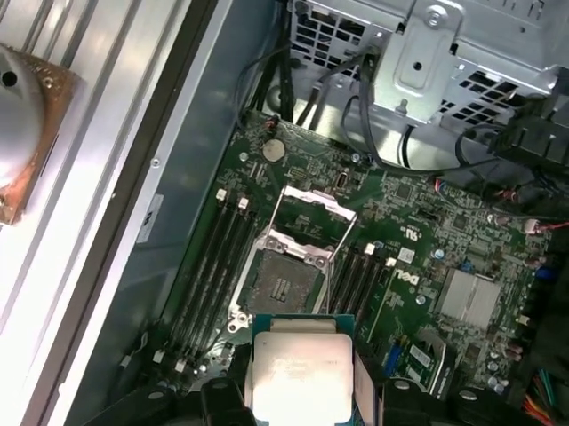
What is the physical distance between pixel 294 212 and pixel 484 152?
0.19 metres

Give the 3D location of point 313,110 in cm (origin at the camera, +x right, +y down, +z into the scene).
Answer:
(2.9, -10.1, 33.5)

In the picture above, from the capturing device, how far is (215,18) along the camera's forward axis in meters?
0.17

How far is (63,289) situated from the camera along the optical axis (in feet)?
1.10

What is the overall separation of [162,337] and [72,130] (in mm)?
216

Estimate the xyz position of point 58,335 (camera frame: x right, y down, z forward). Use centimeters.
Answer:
(-10.5, 5.6, 16.3)

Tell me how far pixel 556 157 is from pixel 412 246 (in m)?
0.12

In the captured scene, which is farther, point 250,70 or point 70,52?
point 70,52

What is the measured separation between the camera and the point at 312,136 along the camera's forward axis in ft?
1.05

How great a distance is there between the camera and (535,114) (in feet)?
0.83

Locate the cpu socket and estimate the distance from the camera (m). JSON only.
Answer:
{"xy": [283, 284], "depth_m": 0.313}

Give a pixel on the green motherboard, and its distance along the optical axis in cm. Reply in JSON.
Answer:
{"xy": [418, 231], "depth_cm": 31.9}

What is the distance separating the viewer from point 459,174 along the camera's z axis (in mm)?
331

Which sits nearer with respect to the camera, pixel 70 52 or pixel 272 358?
pixel 272 358

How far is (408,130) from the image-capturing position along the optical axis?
0.33 metres

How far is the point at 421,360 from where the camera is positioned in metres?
0.26

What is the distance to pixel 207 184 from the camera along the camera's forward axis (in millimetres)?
310

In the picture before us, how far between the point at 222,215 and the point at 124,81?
0.551 feet

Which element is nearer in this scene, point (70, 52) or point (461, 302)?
point (461, 302)
